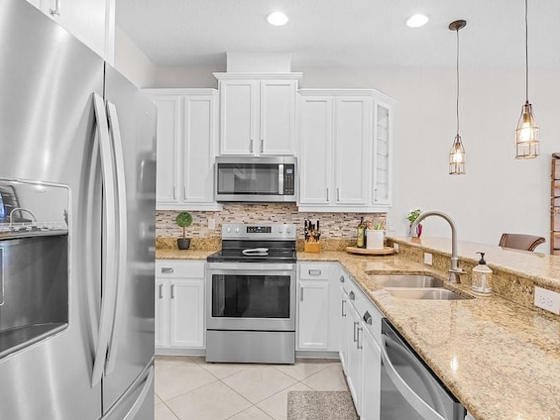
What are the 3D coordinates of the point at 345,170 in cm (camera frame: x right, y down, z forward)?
(61, -37, 329)

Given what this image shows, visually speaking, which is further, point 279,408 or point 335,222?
point 335,222

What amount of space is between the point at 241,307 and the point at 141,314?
5.45 feet

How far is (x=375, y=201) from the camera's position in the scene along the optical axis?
3308 millimetres

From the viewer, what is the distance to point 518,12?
8.47ft

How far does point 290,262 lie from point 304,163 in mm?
945

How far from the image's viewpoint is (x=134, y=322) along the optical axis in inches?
50.0

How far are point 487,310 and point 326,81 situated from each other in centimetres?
290

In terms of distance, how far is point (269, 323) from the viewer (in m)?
2.92

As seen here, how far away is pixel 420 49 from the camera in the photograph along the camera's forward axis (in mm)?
3238

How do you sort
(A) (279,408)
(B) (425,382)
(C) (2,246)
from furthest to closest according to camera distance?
1. (A) (279,408)
2. (B) (425,382)
3. (C) (2,246)

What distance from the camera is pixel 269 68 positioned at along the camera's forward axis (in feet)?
11.0

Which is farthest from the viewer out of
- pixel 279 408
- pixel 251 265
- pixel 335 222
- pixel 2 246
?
pixel 335 222

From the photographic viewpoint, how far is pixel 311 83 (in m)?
3.67

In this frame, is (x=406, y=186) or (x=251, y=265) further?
(x=406, y=186)

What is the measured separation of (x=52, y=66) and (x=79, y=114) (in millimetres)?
126

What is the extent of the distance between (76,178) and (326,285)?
2.37 meters

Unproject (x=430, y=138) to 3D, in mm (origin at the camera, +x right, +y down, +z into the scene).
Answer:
(1591, -758, 3691)

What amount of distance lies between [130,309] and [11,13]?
35.1 inches

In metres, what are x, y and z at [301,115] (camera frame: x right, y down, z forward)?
(0.20, -0.88, 3.30)

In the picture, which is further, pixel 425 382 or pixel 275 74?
pixel 275 74

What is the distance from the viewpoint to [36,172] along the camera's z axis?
0.78 metres

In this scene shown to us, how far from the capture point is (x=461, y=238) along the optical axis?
12.1 feet
